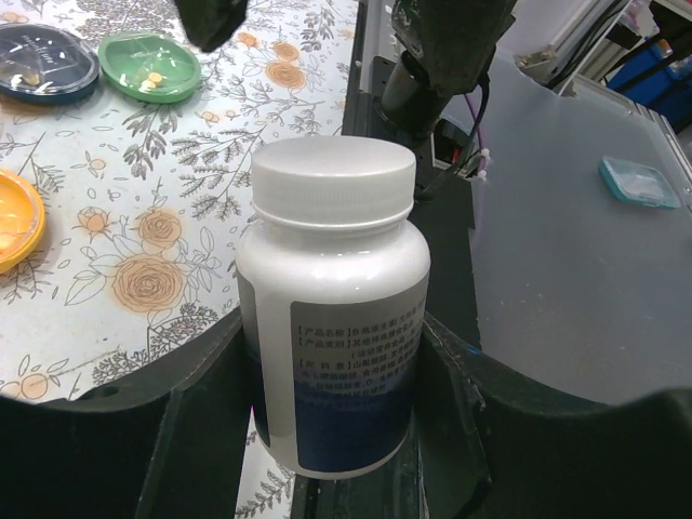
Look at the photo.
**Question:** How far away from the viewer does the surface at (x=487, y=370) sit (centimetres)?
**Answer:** 9 cm

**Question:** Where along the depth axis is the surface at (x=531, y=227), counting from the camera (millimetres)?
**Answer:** 431 mm

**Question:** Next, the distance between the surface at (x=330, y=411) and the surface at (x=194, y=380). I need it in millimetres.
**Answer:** 37 mm

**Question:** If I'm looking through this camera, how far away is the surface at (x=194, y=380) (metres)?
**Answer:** 0.08 m

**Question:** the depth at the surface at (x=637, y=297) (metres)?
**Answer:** 0.43 m

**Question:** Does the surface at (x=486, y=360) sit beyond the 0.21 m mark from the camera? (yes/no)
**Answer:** no

